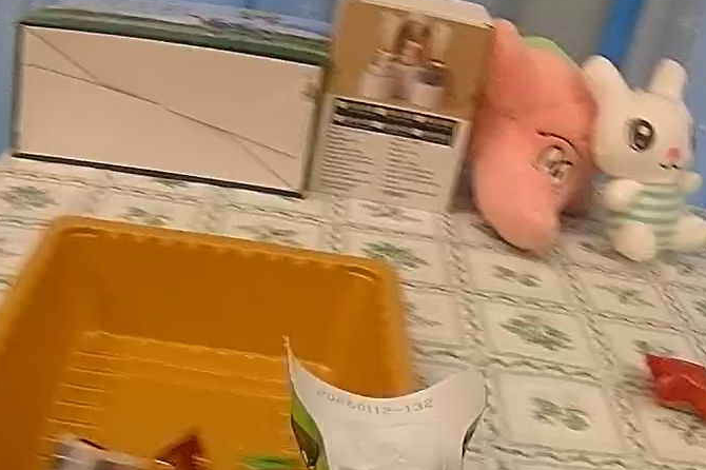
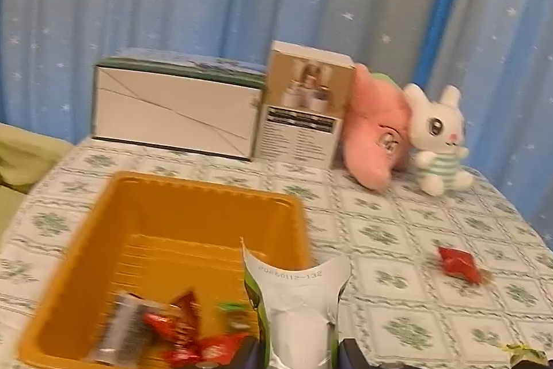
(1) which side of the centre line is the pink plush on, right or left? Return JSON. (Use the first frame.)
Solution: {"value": "right"}
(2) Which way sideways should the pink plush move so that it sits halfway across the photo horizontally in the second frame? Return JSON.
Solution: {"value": "left"}
